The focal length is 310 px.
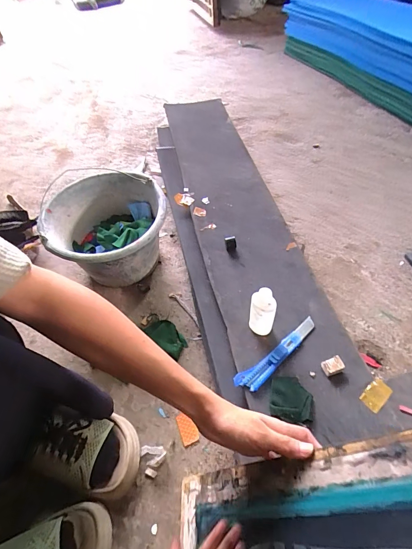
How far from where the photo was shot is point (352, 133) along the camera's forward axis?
3.308ft

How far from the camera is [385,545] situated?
0.23m

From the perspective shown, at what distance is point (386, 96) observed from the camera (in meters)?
1.05

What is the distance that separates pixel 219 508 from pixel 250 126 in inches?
41.83

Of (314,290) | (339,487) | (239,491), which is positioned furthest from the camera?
(314,290)

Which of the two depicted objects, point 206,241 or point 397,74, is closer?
point 206,241

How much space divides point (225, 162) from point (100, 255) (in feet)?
1.61

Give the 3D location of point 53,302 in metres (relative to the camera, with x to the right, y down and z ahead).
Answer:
(-0.146, 0.027, 0.298)

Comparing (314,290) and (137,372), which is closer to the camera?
(137,372)

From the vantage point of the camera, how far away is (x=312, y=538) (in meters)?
0.28

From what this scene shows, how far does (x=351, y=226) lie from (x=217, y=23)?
212.8 cm

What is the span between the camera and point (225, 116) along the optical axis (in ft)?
3.40

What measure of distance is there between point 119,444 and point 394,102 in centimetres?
128.1

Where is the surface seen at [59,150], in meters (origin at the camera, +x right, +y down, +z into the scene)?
(-0.506, -0.430, 1.055)

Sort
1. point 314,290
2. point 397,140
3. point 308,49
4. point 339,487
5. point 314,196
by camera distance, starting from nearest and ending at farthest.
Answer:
point 339,487 < point 314,290 < point 314,196 < point 397,140 < point 308,49

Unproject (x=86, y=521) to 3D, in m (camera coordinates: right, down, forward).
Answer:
(-0.151, 0.314, 0.401)

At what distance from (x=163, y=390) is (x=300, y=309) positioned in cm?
30.3

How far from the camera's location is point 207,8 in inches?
76.14

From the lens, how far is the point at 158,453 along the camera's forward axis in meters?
0.47

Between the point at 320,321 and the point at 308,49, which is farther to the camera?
the point at 308,49

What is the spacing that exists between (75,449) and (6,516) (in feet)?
0.41

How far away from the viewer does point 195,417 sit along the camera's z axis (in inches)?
12.82

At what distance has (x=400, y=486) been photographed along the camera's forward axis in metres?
0.24
